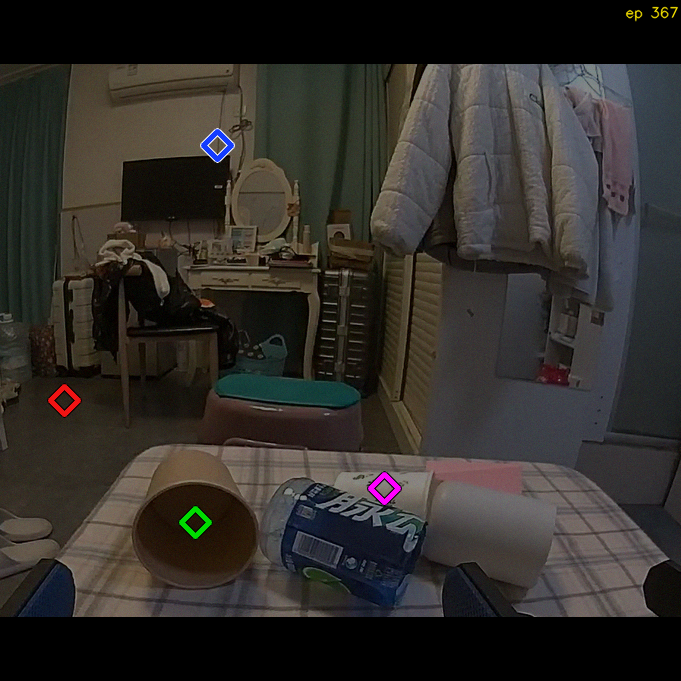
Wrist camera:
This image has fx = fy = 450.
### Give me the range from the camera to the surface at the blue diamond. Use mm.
I'd say 2714 mm.

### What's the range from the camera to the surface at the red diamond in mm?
The surface at the red diamond sits about 2118 mm away.

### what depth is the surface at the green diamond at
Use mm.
Somewhere near 343 mm.

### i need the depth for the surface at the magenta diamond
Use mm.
347 mm or so.

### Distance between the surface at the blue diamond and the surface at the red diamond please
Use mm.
That's roughly 1872 mm.

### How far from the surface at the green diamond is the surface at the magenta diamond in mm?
I get 162 mm.

